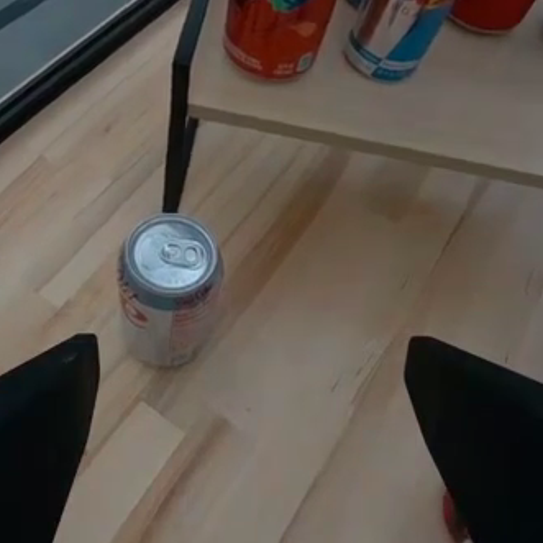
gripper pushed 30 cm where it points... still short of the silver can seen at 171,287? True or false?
false

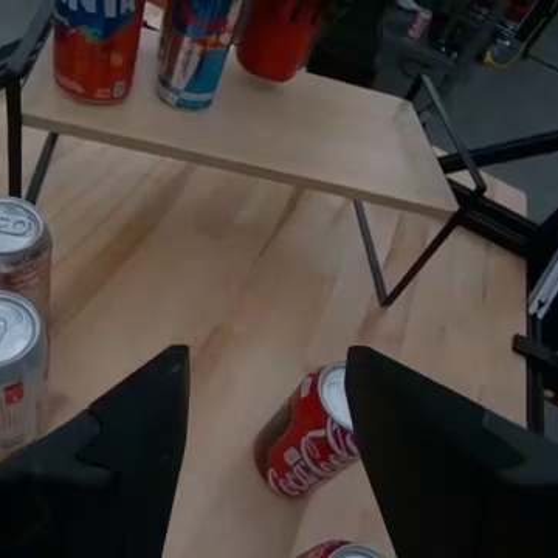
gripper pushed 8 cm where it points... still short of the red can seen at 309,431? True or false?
true

